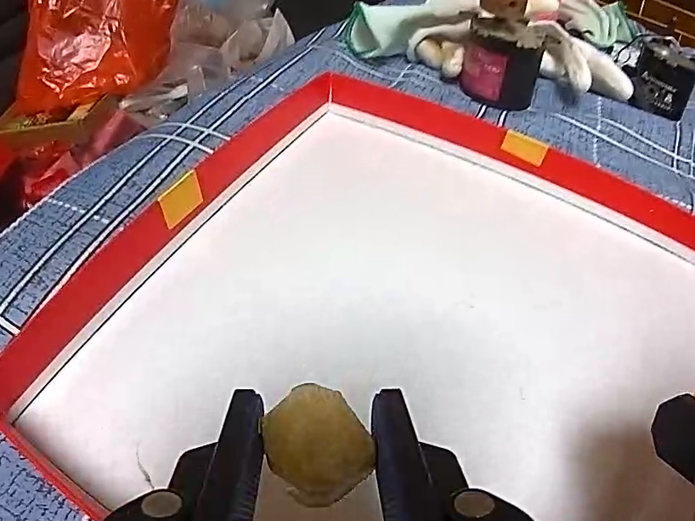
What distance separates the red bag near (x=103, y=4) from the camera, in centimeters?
67 centimeters
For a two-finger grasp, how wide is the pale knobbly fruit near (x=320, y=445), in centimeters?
2 centimeters
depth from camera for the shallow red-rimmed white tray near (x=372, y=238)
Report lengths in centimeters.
24 centimeters
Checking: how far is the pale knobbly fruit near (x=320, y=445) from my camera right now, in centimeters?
11 centimeters
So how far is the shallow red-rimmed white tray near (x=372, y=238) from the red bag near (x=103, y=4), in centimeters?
67 centimeters
